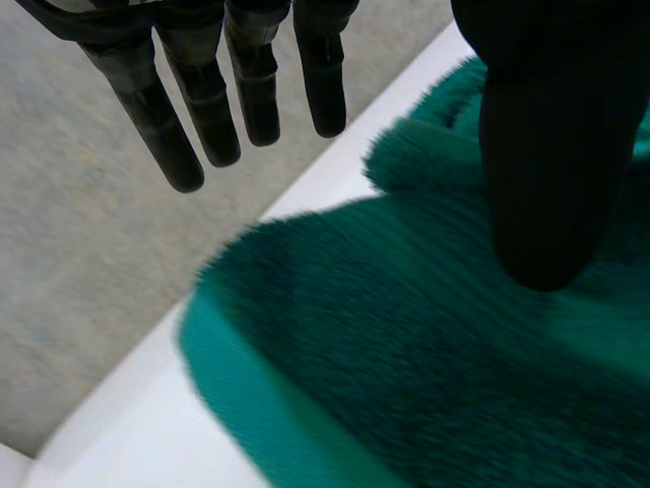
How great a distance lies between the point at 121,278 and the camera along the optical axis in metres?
0.473

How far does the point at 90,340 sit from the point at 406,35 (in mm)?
591

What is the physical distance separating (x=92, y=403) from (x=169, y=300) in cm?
13.7

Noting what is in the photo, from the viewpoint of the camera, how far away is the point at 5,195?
0.419 m

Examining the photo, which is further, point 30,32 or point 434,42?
point 434,42

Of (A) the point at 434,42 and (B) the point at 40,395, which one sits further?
(A) the point at 434,42

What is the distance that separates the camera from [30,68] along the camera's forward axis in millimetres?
414

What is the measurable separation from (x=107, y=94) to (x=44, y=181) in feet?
0.388

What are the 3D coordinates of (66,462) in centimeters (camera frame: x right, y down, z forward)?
(-23.2, 19.2, 35.3)

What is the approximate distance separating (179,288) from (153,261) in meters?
0.045

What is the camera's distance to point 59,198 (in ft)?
1.437

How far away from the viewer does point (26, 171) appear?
0.423m

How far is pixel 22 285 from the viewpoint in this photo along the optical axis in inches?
17.12

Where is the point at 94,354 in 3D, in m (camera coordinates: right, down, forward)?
(-0.276, 0.127, 0.472)

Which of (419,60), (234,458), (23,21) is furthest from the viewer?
(419,60)

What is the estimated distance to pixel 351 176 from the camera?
1.225 ft

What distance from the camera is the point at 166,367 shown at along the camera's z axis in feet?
1.140
